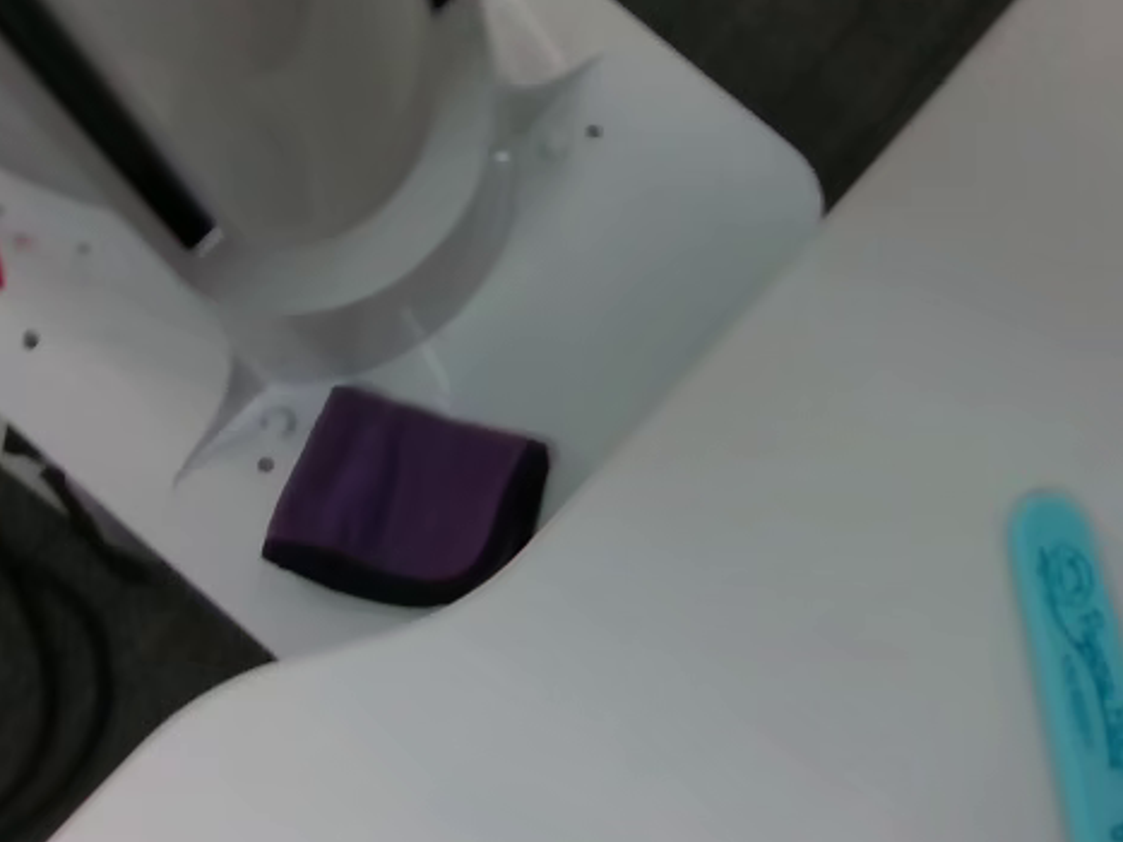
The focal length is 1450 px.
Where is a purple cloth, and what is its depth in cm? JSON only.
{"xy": [407, 506], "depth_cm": 75.2}
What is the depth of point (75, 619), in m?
1.00
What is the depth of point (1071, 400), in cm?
27.2
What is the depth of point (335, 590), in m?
0.76
